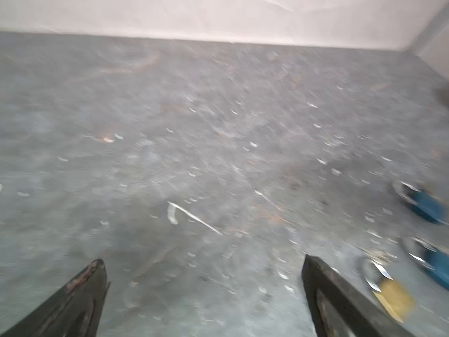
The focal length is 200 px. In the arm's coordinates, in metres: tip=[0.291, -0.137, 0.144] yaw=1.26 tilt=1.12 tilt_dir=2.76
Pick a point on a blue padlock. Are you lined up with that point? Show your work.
Blue padlock: at (438, 263)
Going straight down, the gripper lands at: (187, 300)
Error right in the image ≈ 0.296 m
Error up in the image ≈ 0.032 m
Image right, in the arm's axes = (cos(yaw), sin(yaw)) = (cos(1.26), sin(1.26)) = (0.306, 0.952)
Image up, in the arm's axes = (-sin(yaw), cos(yaw)) = (-0.952, 0.306)
Move = error right × image right + error up × image up = 0.296 × (0.306, 0.952) + 0.032 × (-0.952, 0.306) = (0.060, 0.292) m
Target = tip + move = (0.291, -0.137) + (0.060, 0.292) = (0.351, 0.155) m
Distance to move = √(0.060² + 0.292²) = 0.298 m
Lined up (within 0.02 m)? 0.298 ≥ 0.02, so no
